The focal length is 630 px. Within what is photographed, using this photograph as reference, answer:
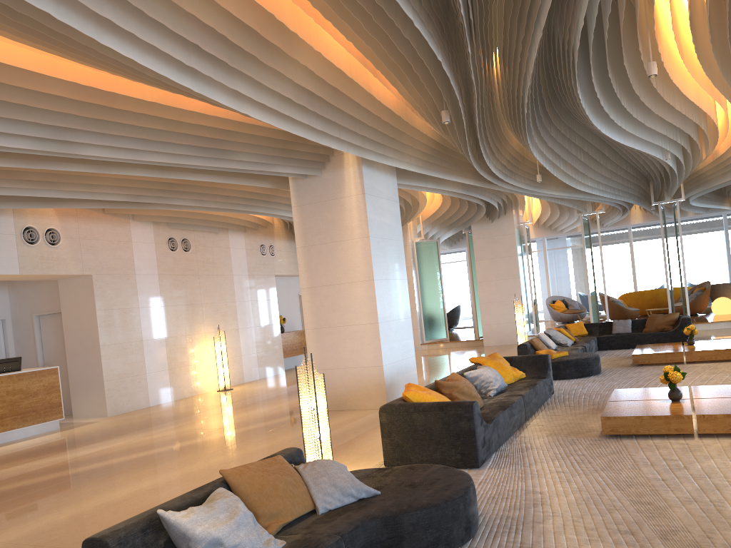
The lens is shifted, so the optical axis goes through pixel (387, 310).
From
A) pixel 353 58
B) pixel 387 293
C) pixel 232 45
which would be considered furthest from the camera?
pixel 387 293

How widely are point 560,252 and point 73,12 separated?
22.5m

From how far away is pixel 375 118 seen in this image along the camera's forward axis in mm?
8086

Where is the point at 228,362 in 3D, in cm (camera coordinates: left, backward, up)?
(368, -1469, -120)

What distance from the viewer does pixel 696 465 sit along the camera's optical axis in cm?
487

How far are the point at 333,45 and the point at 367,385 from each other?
15.7ft

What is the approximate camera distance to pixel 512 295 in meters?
18.0

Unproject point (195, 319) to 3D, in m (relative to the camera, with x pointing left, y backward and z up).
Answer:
(4.18, -13.81, -0.19)

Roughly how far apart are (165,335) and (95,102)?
7.22 metres

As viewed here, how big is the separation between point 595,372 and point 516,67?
5.42 m

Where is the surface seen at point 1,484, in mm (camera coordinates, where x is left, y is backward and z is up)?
(4164, -6823, -1880)

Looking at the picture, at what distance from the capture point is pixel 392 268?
385 inches

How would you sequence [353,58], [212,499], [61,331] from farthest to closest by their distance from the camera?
[61,331] > [353,58] > [212,499]

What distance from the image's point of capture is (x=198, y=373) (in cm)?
1374

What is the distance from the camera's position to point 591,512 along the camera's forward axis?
4.10m

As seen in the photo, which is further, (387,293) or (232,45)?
(387,293)

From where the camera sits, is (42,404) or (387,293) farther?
(42,404)

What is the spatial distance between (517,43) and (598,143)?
6.10 meters

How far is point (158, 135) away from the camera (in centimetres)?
734

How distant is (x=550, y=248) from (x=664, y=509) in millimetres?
21789

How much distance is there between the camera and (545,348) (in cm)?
1107

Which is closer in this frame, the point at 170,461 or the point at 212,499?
the point at 212,499

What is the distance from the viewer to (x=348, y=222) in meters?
9.24
